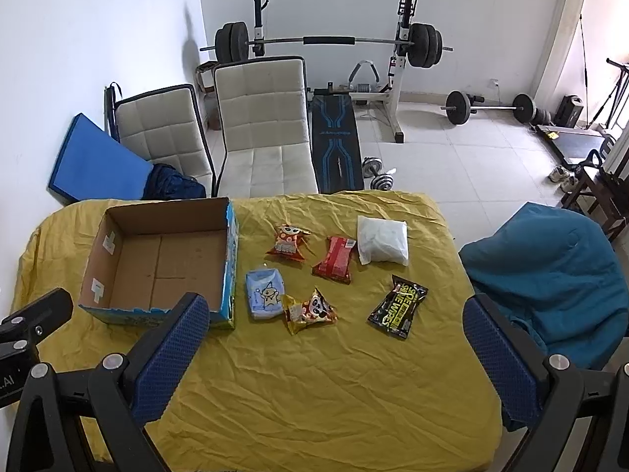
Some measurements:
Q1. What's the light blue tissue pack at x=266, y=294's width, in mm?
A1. About 74 millimetres, judging by the image.

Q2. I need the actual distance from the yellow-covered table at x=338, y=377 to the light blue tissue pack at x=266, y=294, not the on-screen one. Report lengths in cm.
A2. Roughly 20.9 centimetres.

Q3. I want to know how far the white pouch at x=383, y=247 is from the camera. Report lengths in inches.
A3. The depth is 24.4 inches.

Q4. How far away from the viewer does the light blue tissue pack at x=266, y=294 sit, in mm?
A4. Looks like 565 millimetres.

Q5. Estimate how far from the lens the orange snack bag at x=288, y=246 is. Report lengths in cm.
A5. It's 62.7 centimetres away.

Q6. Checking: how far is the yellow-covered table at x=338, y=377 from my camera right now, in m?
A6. Estimated at 0.486 metres.

